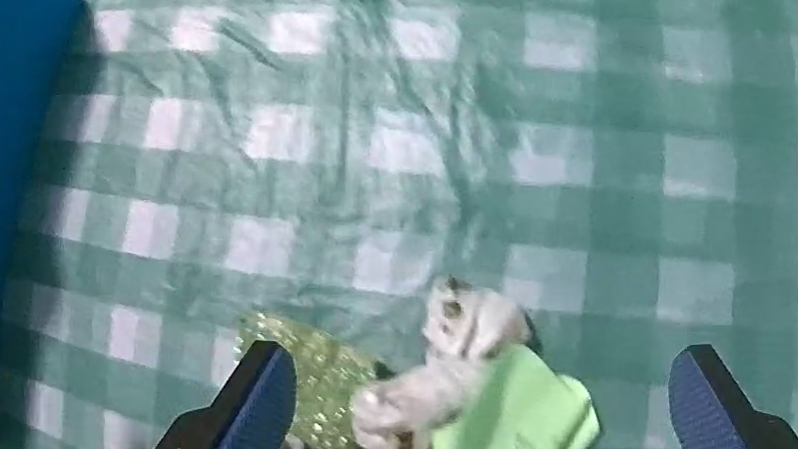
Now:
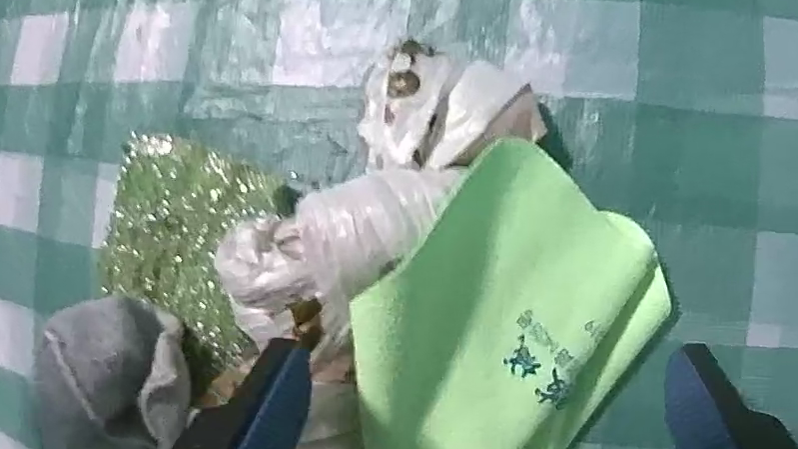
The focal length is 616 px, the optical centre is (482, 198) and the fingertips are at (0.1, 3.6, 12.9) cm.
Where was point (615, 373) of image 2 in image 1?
out of view
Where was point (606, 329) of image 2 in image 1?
[563, 441]
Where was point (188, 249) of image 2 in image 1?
[301, 392]
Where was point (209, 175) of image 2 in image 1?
[314, 346]
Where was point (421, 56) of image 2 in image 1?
[460, 290]
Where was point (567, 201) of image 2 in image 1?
[542, 375]
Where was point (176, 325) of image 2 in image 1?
[298, 441]
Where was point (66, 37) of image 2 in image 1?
[177, 225]
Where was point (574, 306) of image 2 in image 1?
[545, 429]
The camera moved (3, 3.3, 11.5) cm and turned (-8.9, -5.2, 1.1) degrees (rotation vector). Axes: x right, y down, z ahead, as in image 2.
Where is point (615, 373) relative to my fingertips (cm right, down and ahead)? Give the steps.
In image 1: out of view, so can't triangulate
Depth by eye ~ 14.7 cm
Right of the camera ~ 3.3 cm
Down from the camera ~ 4.4 cm
Offset = (right, down, depth) - fingertips = (3.3, 4.4, 14.7) - (0.1, 3.6, 12.9) = (3.2, 0.8, 1.8) cm
Between the fingers? no
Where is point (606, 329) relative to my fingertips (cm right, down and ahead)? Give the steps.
In image 1: (563, 441)
Lens distortion: too large to triangulate
Depth by eye ~ 14.0 cm
Right of the camera = (x - centre x) * depth / focal length = (606 - 482) * 14.0 / 616 = 2.8 cm
Down from the camera = (y - centre y) * depth / focal length = (329 - 198) * 14.0 / 616 = 3.0 cm
Offset = (right, down, depth) - fingertips = (2.8, 3.0, 14.0) - (0.1, 3.6, 12.9) = (2.7, -0.6, 1.1) cm
Between the fingers? maybe
